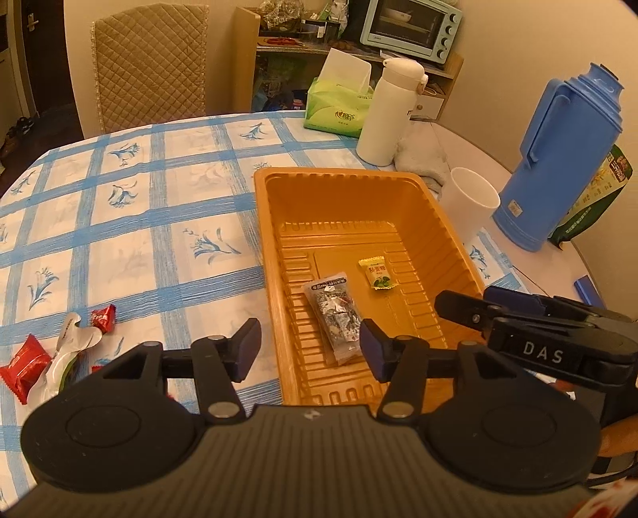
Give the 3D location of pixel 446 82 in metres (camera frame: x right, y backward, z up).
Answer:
(0.606, -1.078, 0.766)

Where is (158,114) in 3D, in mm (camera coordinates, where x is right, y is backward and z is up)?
(-580, -929, 522)

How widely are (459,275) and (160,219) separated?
0.352 m

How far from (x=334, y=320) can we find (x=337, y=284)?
3.9 cm

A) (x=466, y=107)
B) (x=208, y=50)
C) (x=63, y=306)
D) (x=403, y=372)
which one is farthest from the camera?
(x=466, y=107)

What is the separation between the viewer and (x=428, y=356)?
0.289 ft

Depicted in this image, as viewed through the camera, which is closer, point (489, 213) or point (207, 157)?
point (489, 213)

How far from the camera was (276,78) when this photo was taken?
115.9cm

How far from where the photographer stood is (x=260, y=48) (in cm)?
74.7

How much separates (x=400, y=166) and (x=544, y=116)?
0.846ft

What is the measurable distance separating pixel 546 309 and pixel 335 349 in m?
0.182

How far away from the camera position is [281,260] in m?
0.314

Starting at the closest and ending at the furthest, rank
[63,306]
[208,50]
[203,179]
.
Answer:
[63,306], [203,179], [208,50]

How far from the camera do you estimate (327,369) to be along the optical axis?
257 millimetres

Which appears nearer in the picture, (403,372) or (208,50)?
(403,372)

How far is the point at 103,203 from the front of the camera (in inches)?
13.02

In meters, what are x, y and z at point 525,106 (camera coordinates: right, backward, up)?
(0.798, -0.792, 0.545)

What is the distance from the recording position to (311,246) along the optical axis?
1.131 feet

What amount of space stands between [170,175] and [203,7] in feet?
2.692

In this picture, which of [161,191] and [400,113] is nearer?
[161,191]

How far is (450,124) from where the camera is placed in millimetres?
1172

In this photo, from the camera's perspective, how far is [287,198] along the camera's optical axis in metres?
0.337

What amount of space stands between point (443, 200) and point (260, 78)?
3.416 ft
